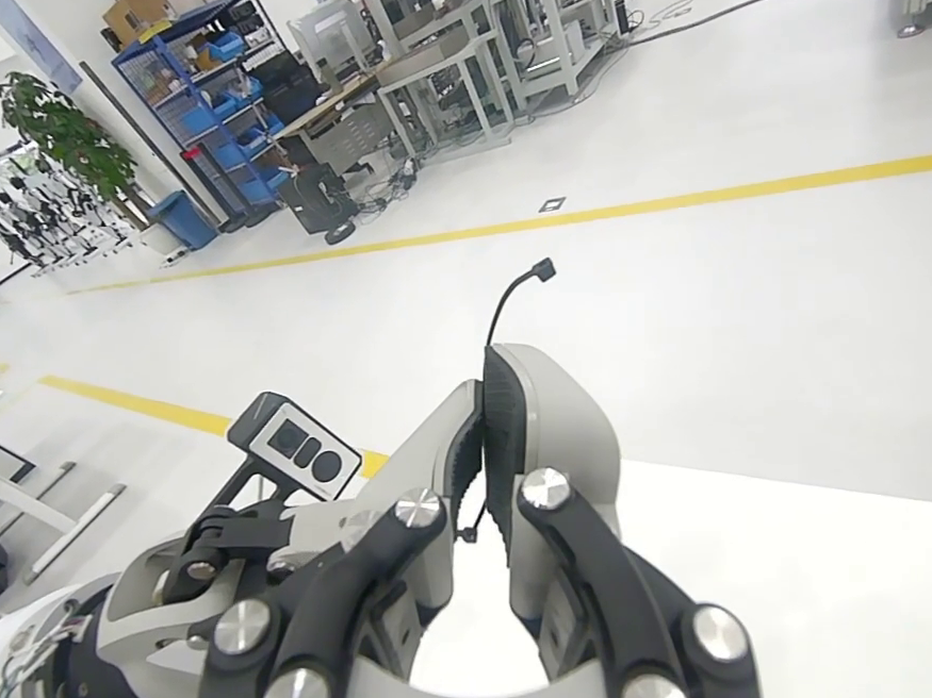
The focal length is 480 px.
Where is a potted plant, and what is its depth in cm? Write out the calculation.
Position in the image: (35, 109)
Edges: (62, 167), (96, 123)
Span in the image = √((96 - 62)² + (167 - 123)²) = 56 px
True span ≈ 50.7 cm
Depth = focal length × true span / span in the image = 480 × 50.7 / 56 = 434.6 cm
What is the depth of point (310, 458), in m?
0.26
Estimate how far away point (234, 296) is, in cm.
356.2
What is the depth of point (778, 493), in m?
0.41
